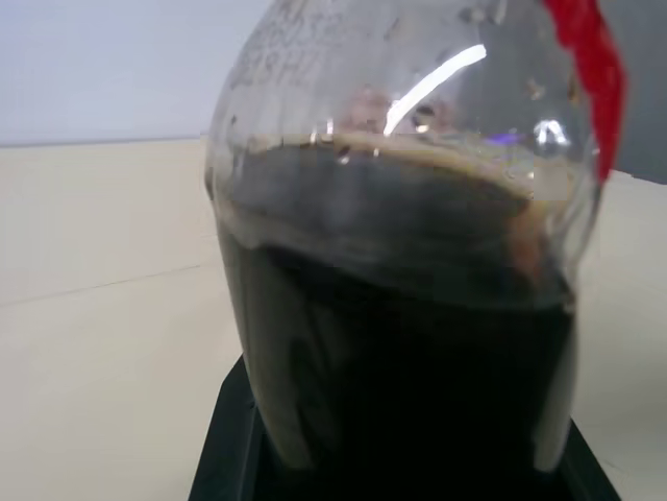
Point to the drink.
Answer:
(397, 356)

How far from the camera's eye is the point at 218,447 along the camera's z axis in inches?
2.49
